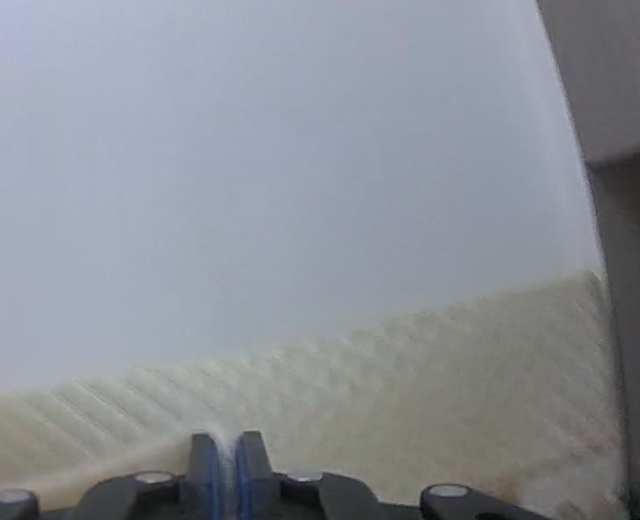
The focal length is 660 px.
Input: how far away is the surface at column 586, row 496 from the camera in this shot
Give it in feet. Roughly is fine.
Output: 4 feet
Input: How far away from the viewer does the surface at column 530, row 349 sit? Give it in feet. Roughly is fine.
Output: 4 feet
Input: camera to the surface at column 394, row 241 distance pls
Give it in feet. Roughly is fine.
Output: 5 feet
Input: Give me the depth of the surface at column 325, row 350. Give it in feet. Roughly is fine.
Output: 4 feet
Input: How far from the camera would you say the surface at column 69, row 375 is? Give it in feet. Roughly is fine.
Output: 4 feet
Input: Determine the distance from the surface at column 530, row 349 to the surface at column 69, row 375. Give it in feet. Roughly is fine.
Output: 3 feet
